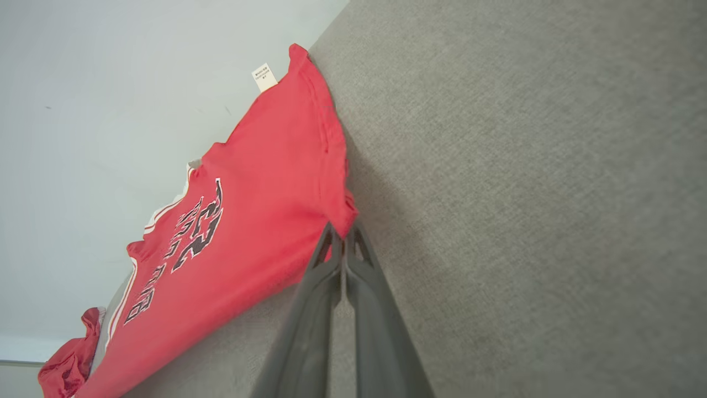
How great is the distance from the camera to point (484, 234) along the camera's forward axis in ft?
0.386

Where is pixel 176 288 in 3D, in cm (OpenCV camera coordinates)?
(-15.9, 6.2, 23.9)

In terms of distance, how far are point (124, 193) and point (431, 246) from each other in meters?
0.744

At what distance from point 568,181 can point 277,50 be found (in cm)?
52.9

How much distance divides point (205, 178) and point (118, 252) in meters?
0.612

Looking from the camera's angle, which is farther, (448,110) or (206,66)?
(206,66)

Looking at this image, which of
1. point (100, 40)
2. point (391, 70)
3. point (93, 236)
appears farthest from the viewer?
point (93, 236)

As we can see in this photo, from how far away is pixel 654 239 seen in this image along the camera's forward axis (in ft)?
0.272

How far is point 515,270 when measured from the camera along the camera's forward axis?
4.20 inches

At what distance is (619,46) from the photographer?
107 mm

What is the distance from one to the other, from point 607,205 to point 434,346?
85 millimetres

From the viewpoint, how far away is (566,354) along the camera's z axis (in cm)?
9.0

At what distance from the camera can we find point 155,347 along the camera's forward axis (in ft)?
0.679

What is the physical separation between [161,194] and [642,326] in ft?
2.565

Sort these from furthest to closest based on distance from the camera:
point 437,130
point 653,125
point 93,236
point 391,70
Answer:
point 93,236, point 391,70, point 437,130, point 653,125

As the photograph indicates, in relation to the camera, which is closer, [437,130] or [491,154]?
[491,154]

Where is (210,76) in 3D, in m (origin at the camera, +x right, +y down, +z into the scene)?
(-0.264, -0.265, 0.490)

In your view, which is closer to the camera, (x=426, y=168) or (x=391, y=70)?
(x=426, y=168)

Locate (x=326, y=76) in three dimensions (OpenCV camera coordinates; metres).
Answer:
(-0.027, -0.142, 0.265)

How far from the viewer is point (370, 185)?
0.542 feet

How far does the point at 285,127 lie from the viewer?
10.06 inches

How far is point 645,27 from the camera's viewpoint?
0.336ft
